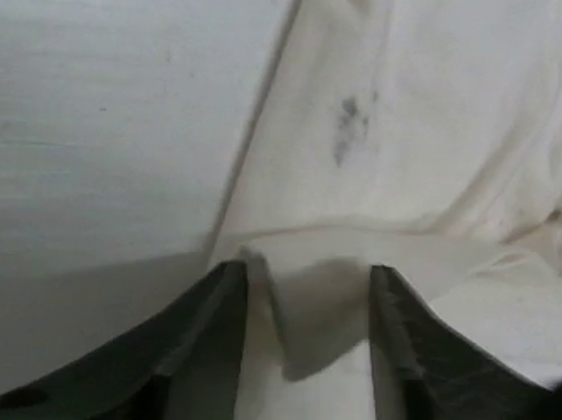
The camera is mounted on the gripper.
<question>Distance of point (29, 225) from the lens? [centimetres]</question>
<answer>13.4 cm.</answer>
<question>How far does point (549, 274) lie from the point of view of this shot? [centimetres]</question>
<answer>About 22.2 cm.</answer>
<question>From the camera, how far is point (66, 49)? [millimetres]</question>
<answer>Looks like 127 mm.</answer>
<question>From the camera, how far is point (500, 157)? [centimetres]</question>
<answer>Approximately 19.5 cm.</answer>
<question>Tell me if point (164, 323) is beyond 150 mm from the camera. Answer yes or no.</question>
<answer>no</answer>
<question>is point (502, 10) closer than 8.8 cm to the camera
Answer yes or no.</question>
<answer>no</answer>
